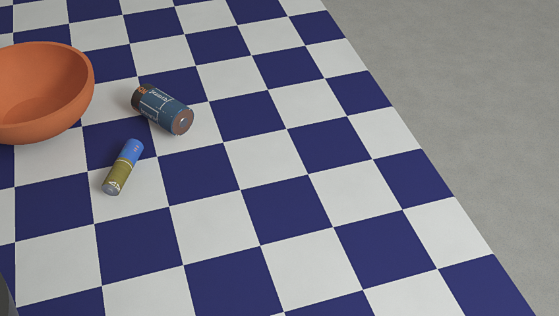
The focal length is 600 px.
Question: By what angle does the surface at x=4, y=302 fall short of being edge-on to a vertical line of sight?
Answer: 90 degrees

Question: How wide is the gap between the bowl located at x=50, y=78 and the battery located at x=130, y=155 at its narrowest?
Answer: 4 cm

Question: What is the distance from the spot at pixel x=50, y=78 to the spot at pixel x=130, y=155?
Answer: 13 cm

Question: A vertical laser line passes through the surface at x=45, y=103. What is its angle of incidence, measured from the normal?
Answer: 0 degrees

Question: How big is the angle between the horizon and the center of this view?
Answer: 45 degrees

